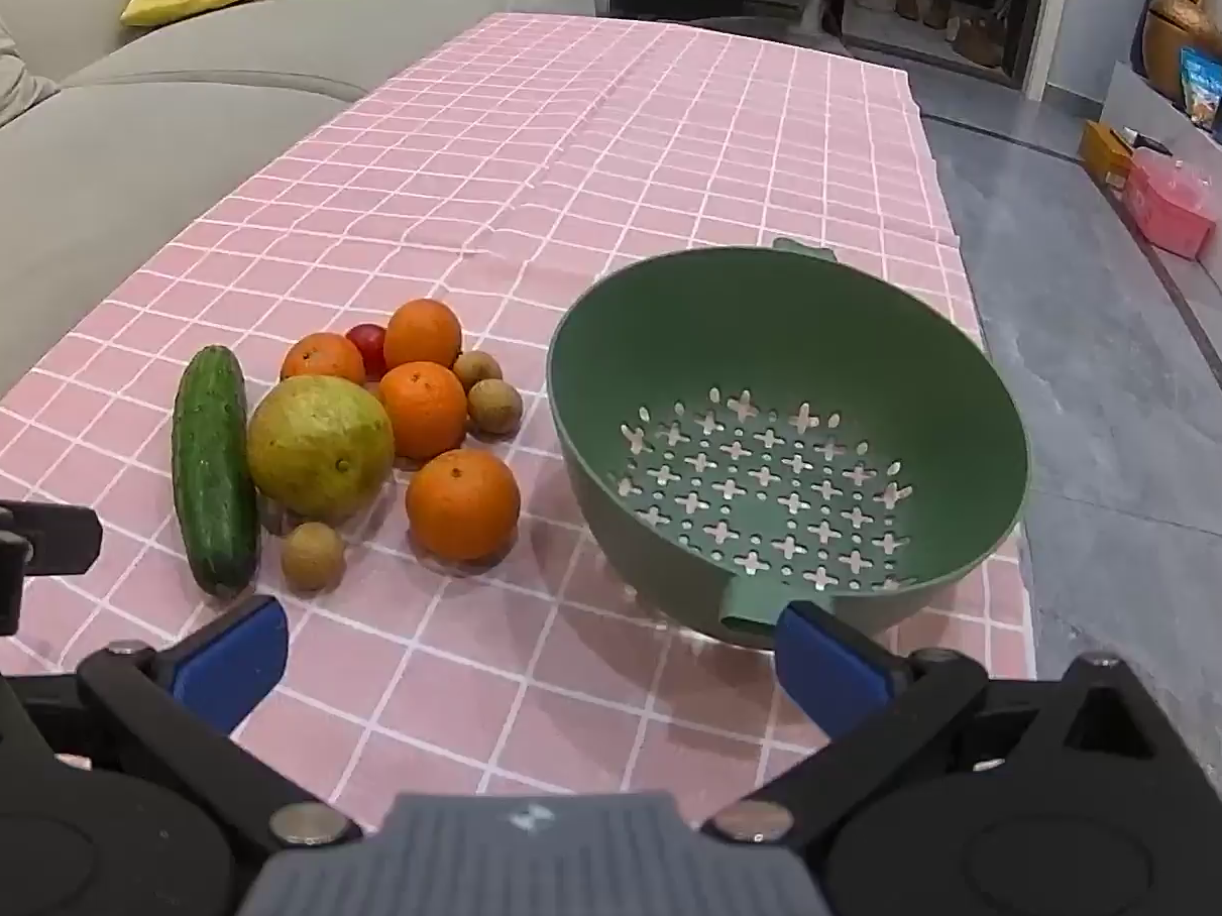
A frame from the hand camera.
To reach the cucumber, the orange at (x=463, y=503) would have to move horizontally in the image, toward the left.
The cucumber is the target; the vertical direction the red fruit at (x=368, y=335) needs to travel in the image is down.
The way the red fruit at (x=368, y=335) must go, vertically in the frame, to land at the orange at (x=463, y=503) is down.
camera-frame move from the yellow-green round fruit at (x=318, y=440) to the orange at (x=463, y=503): 2.2 inches right, 1.0 inches down and 0.3 inches forward
Horizontal centring requires the red fruit at (x=368, y=335) to move toward the right.
